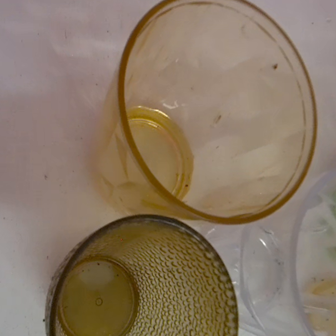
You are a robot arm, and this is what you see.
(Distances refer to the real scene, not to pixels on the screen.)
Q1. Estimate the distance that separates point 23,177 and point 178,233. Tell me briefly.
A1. Straight line: 10.0 cm.

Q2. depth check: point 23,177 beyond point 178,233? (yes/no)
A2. yes

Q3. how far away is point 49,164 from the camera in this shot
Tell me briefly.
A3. 20.5 cm or so.

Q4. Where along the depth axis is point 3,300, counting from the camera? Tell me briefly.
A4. Looks like 17.8 cm.

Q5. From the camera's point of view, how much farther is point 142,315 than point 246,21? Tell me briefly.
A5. Estimated 3.4 cm.

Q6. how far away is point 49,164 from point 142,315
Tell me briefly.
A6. Roughly 9.4 cm.

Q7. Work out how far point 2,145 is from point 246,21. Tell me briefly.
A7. 13.1 cm or so.

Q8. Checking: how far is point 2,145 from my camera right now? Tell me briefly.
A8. Somewhere near 19.6 cm.

